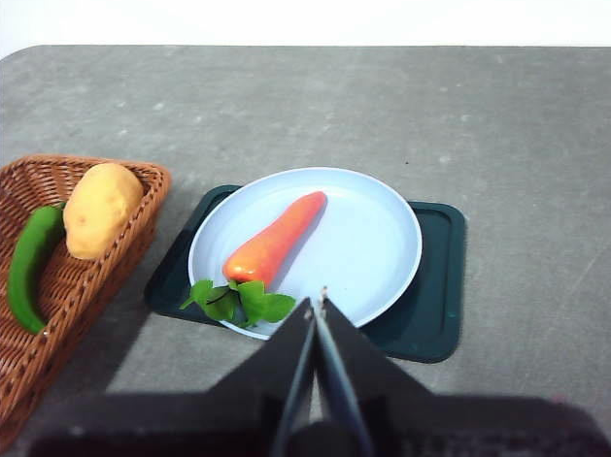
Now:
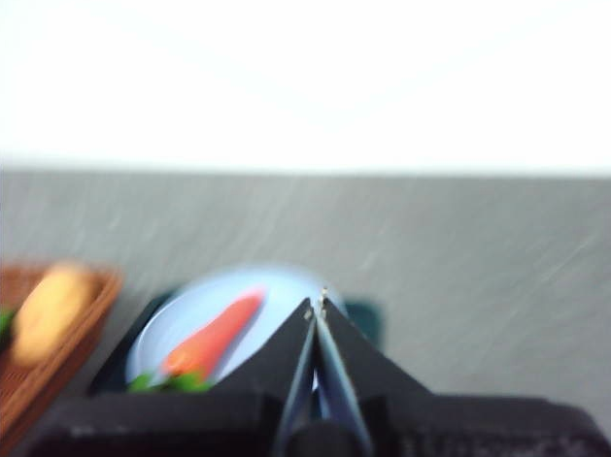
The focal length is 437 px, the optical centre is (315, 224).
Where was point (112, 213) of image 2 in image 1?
[157, 94]
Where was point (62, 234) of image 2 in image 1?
[108, 117]
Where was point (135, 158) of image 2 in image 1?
[177, 28]
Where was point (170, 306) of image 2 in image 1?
[224, 204]
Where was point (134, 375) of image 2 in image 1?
[190, 281]
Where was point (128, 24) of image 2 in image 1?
out of view
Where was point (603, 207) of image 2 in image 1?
out of view
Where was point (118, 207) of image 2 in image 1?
[163, 86]
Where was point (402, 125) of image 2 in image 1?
out of view
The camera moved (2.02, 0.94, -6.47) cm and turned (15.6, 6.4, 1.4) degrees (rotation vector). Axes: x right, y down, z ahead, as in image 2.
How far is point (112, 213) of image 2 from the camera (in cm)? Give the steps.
Same point in image 1: (157, 94)
Lens distortion: small
Without the rotation = (157, 94) rotated by (-15.6, -6.4, -1.4) degrees = (105, 218)
Parallax in x = 105 - 112 = -7 px, too small to triangulate
Estimated depth ≈ 70.5 cm
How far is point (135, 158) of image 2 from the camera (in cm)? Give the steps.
Same point in image 1: (177, 28)
Lens distortion: small
Without the rotation = (177, 28) rotated by (-15.6, -6.4, -1.4) degrees = (131, 157)
Parallax in x = 131 - 135 = -4 px, too small to triangulate
Estimated depth ≈ 88.0 cm
